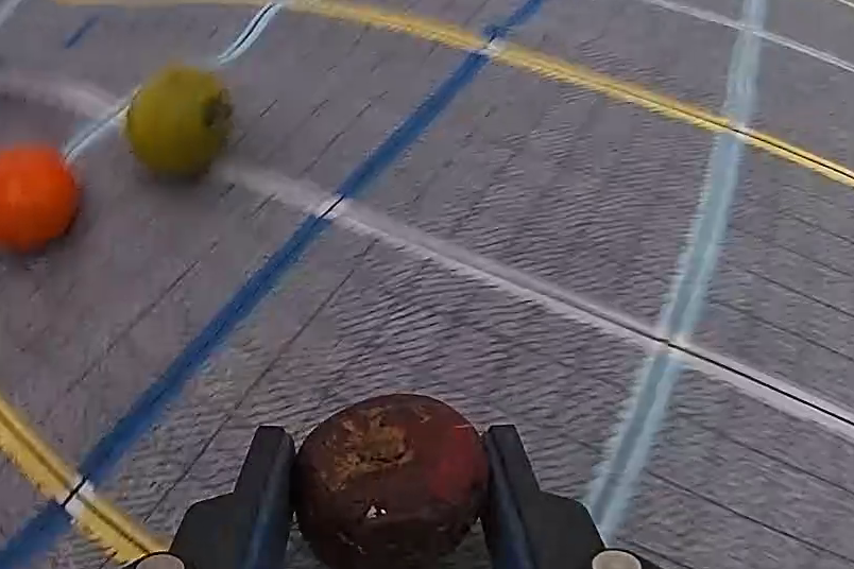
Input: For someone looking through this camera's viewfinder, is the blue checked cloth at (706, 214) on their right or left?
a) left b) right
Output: b
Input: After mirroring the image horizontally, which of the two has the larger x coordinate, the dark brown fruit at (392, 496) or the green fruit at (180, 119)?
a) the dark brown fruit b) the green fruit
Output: b
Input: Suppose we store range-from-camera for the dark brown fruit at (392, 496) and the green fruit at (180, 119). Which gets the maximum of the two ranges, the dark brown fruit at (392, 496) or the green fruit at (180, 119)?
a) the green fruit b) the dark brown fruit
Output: a
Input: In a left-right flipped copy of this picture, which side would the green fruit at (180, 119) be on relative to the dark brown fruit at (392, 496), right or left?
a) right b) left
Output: a
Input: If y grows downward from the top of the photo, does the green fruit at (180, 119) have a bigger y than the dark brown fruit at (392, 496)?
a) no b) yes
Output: a
